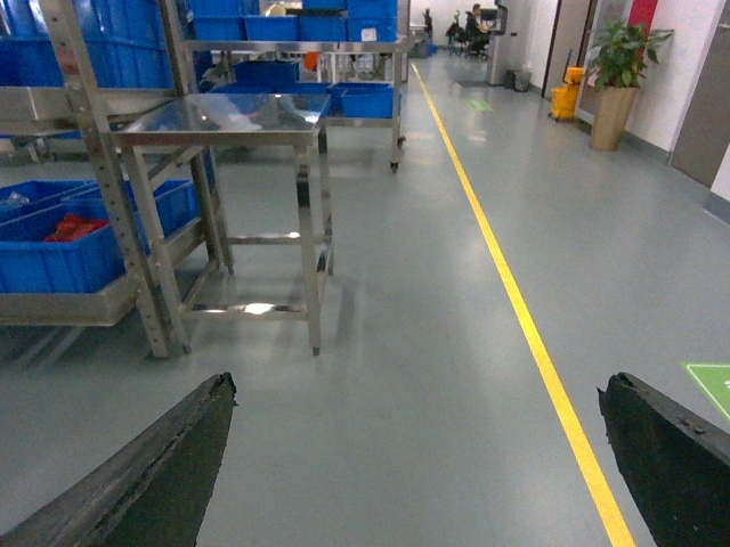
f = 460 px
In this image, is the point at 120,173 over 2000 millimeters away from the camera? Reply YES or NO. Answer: NO
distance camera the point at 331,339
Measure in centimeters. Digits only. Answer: 170.4
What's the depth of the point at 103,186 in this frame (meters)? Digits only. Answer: 1.243
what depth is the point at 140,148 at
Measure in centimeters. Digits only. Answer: 128.2
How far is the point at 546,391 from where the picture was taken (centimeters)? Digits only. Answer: 147.4
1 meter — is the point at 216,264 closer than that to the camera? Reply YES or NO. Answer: NO
